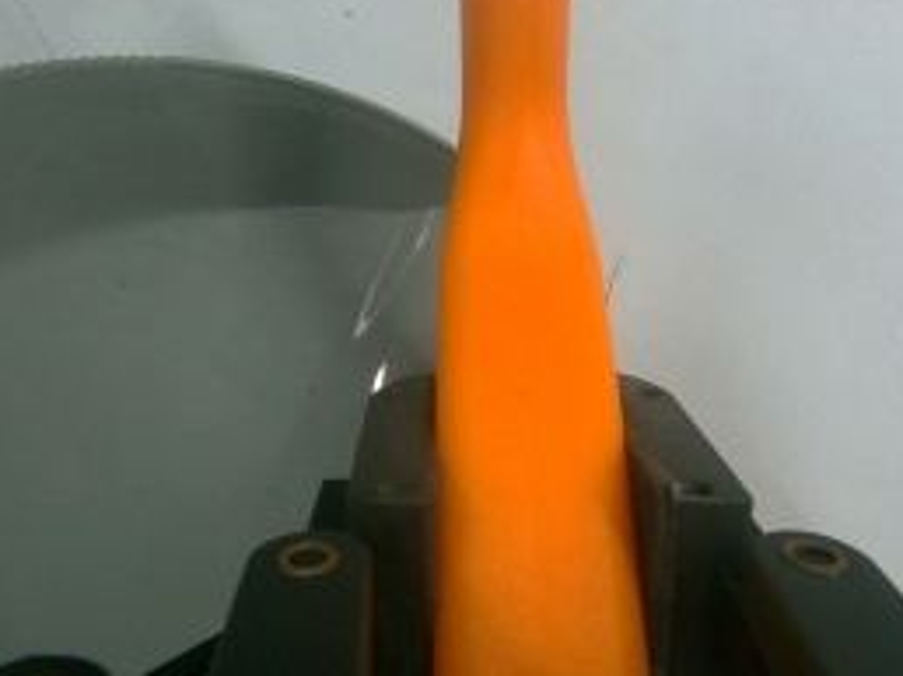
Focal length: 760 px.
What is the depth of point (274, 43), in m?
0.22
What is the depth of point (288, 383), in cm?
16.7
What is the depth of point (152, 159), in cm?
18.3
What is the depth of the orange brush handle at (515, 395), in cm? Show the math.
Physical size ≈ 2.2 cm
Opposite edges: (435, 395), (617, 395)
Size in pixels = 617 − 435 = 182 px
Depth = focal length × physical size / size in pixels = 760 × 2.2 / 182 = 9.2 cm
